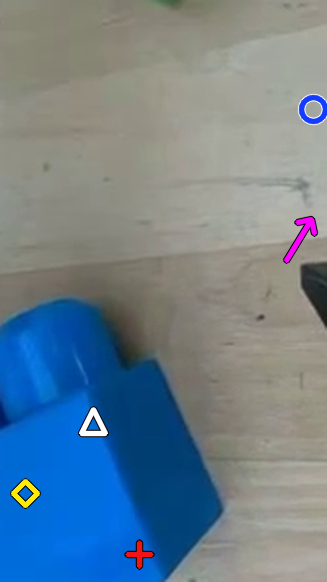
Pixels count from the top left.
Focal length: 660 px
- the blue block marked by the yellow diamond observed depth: 5.7 inches
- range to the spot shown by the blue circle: 5.6 inches
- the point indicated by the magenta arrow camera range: 5.7 inches
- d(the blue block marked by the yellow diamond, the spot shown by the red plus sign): 1.1 inches
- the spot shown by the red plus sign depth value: 5.3 inches
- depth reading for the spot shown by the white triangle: 5.4 inches
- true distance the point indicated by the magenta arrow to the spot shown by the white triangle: 2.4 inches
